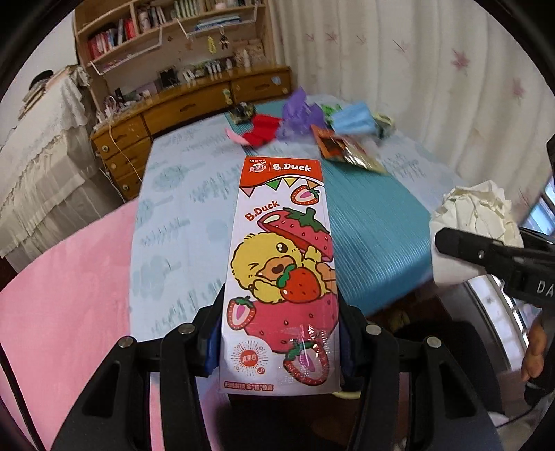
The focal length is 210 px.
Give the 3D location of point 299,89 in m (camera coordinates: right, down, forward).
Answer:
(0.055, -0.340, 0.416)

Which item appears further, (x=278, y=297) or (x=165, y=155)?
(x=165, y=155)

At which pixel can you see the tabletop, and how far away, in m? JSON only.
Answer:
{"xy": [173, 215], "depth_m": 0.330}

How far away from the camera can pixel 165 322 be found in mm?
217

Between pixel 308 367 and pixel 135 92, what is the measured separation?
1.677 meters

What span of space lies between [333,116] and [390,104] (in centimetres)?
28.5

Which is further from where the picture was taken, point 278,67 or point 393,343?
point 278,67

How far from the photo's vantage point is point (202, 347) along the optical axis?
0.220ft

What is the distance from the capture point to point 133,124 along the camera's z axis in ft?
2.713

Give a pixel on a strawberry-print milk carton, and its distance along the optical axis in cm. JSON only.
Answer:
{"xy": [281, 250], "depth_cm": 9.9}

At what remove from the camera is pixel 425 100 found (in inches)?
14.88

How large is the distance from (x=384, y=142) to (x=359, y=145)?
0.108 metres

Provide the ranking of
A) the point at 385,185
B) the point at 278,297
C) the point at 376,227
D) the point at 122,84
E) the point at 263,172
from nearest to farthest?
1. the point at 278,297
2. the point at 263,172
3. the point at 376,227
4. the point at 385,185
5. the point at 122,84

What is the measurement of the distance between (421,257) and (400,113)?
487mm

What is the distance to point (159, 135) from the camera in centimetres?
94.8

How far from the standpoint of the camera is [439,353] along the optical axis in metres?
0.051

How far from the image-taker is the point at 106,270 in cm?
42.4

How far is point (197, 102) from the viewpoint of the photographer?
2.957ft

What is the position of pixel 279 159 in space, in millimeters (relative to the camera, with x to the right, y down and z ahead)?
(2, -48, 132)
